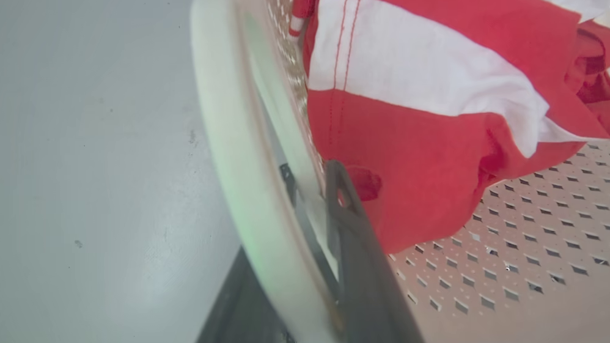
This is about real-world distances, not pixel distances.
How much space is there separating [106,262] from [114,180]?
125mm

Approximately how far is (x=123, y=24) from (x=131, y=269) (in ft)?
1.178

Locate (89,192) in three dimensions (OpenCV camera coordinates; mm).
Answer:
(-344, 33, 491)

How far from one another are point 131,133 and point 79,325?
292 millimetres

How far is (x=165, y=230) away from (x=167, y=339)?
15.4 centimetres

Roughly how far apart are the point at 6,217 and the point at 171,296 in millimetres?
317

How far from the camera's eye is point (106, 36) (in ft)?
1.417

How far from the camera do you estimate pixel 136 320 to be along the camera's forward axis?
0.447m

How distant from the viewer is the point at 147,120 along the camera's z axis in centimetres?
46.9

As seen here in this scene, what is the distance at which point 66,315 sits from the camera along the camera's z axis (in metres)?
0.454

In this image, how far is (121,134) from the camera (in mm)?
472

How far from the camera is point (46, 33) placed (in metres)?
0.423

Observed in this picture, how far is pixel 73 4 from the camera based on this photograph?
416 mm

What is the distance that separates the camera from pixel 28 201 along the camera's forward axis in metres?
0.488

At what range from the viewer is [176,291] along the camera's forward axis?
436 mm

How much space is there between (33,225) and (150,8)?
0.398 metres

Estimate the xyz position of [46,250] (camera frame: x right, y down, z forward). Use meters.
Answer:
(-0.422, 0.129, 0.502)

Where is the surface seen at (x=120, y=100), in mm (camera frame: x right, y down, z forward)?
(-280, -108, 458)
